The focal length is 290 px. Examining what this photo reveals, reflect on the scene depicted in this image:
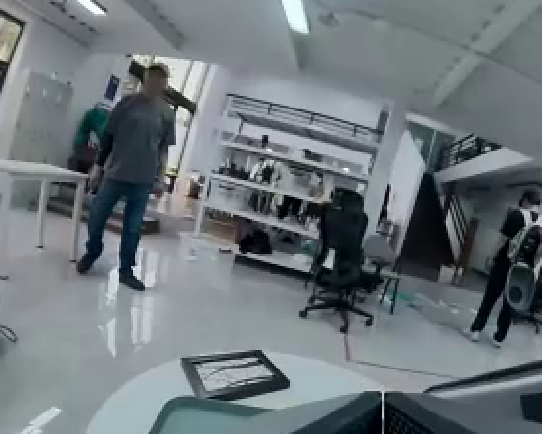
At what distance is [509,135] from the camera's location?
3271 millimetres

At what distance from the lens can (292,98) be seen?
4.866 meters

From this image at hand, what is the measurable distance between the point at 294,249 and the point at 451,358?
244.0 centimetres

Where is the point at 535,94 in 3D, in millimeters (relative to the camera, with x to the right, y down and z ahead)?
(2743, -1500, 2308)

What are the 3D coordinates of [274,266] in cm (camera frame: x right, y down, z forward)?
(3.6, 63.2, 383.7)

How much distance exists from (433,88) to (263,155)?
2.377 m

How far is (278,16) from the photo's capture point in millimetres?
3072

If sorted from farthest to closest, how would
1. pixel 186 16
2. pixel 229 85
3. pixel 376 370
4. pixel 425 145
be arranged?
pixel 229 85 > pixel 425 145 > pixel 186 16 > pixel 376 370

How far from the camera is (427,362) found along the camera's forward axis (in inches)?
73.04

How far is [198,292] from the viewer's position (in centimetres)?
263.5

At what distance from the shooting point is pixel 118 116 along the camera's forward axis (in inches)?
85.94

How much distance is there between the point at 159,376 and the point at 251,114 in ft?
12.249

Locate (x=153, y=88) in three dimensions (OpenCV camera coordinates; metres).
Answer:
(-0.894, -0.929, 2.221)

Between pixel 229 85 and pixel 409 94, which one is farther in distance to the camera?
pixel 229 85

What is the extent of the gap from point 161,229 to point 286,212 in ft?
6.066

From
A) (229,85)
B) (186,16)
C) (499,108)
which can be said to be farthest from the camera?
(229,85)

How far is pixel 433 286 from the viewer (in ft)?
12.270

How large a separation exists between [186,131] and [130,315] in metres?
4.303

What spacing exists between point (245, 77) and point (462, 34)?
3.740 meters

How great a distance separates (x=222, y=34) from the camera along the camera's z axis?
12.657ft

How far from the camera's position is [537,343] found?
236.2cm

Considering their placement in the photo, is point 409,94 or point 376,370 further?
point 409,94

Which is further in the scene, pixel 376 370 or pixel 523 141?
pixel 523 141
